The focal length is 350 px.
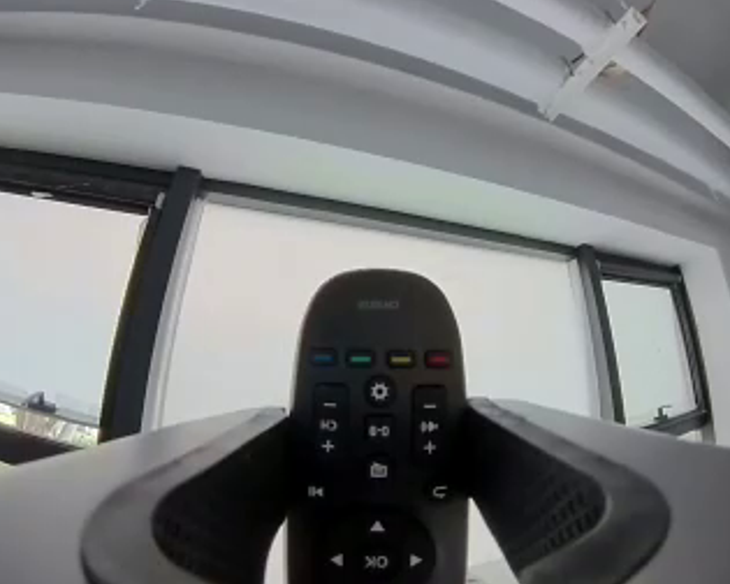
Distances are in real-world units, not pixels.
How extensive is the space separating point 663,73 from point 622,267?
99.6 centimetres

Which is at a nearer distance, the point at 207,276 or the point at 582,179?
the point at 207,276

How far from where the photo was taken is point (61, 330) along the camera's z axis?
0.891 m

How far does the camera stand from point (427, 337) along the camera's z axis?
0.356 feet

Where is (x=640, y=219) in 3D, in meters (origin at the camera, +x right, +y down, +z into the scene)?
(1.197, -0.282, 1.254)

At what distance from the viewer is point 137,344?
2.711ft

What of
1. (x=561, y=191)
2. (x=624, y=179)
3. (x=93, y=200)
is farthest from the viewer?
(x=624, y=179)

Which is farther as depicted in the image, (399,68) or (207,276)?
(207,276)

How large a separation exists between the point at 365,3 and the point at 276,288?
83.8cm

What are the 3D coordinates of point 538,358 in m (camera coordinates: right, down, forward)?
(0.682, 0.275, 1.305)

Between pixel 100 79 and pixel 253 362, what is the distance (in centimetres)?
91.5

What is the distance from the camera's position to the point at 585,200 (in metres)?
1.153

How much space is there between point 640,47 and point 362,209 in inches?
40.46

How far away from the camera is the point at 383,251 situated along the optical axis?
1.233 m

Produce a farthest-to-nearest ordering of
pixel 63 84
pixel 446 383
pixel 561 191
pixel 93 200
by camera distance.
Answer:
pixel 561 191 → pixel 93 200 → pixel 63 84 → pixel 446 383

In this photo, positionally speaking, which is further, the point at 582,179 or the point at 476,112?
the point at 582,179

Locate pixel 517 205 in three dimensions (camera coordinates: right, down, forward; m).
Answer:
(0.539, -0.296, 1.139)

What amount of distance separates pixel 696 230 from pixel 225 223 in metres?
2.270

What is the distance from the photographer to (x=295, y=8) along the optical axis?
0.665 metres

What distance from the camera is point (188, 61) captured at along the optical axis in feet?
2.684

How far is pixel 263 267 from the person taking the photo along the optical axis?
1.086 m

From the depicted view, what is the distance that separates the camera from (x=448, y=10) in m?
0.701

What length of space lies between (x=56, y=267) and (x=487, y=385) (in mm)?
1505
